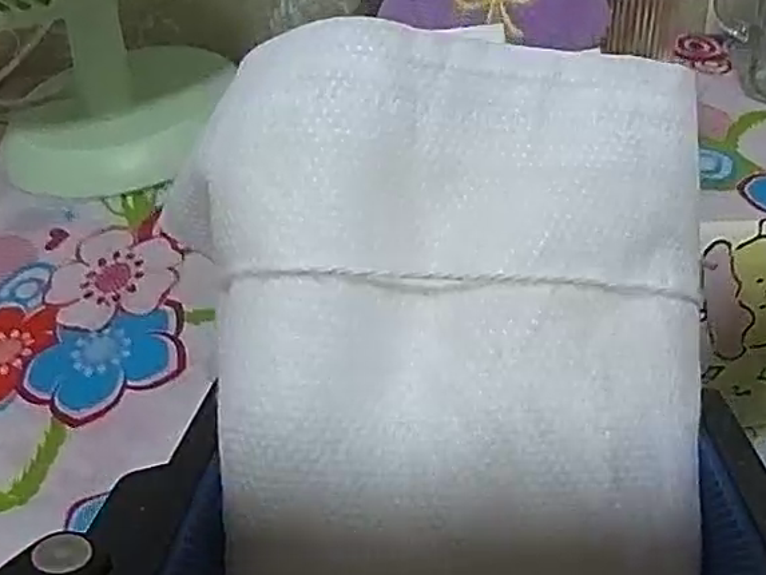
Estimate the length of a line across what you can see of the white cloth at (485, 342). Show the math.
True size ≈ 6.1 cm
Edge pixels: (222, 354), (698, 334)
Size in the image = √((698 - 222)² + (354 - 334)²) = 476 px
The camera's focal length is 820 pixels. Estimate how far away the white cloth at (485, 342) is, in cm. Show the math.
Distance from the camera = focal length · true size / size in the image = 820 · 6.1 / 476 = 10.5 cm
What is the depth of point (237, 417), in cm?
9.2
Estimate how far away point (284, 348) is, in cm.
9.4
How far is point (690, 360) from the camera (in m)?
0.104
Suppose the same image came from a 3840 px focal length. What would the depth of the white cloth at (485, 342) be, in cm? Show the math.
Distance from the camera = focal length · true size / size in the image = 3840 · 6.1 / 476 = 49.2 cm
